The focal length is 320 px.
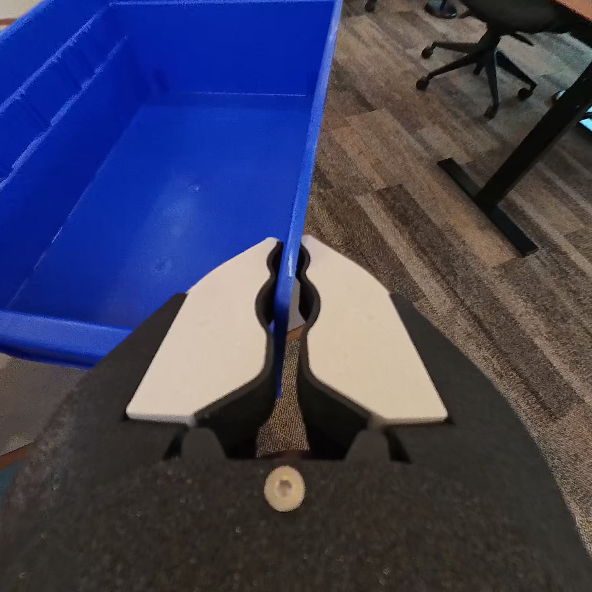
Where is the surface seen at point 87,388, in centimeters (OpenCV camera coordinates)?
(-4.4, 1.9, 6.9)

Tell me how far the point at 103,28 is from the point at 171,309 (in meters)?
0.307

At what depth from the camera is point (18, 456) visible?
222 mm

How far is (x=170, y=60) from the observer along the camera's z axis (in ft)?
0.930

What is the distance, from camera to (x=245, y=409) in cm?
7.2

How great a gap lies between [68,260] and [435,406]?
0.829 feet

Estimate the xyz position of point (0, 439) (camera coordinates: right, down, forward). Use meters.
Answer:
(-0.194, 0.092, 0.219)

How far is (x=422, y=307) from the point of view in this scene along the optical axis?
3.801ft

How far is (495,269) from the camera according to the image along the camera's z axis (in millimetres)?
1272

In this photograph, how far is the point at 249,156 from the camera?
0.266 meters

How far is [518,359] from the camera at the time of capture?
3.669 feet

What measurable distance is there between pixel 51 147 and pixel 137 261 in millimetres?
108

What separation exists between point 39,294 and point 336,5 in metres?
0.268

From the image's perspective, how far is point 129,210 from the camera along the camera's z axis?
0.801 feet

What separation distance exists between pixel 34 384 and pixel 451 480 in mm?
279

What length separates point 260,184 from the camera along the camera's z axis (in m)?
0.251

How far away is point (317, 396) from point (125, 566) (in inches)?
1.58

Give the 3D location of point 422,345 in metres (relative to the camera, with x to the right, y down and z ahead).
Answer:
(0.030, 0.011, 0.081)
